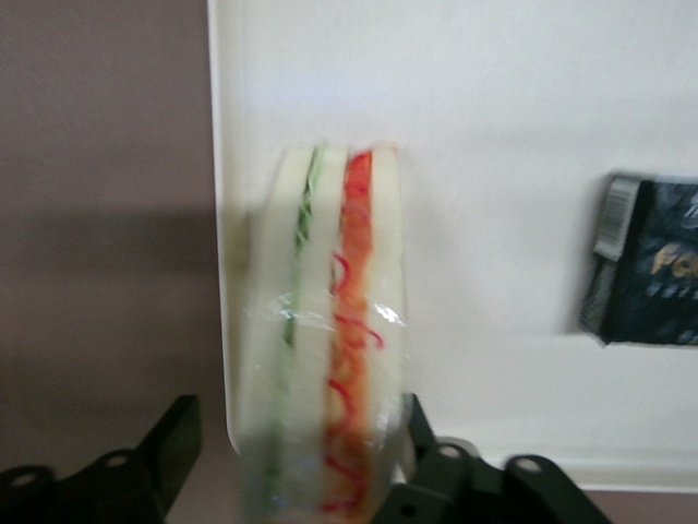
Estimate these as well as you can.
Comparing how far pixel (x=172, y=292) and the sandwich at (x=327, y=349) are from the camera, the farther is pixel (x=172, y=292).
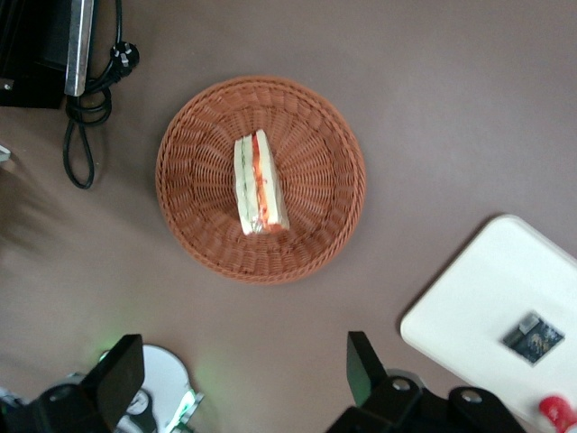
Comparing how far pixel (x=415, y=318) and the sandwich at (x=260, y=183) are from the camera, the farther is pixel (x=415, y=318).
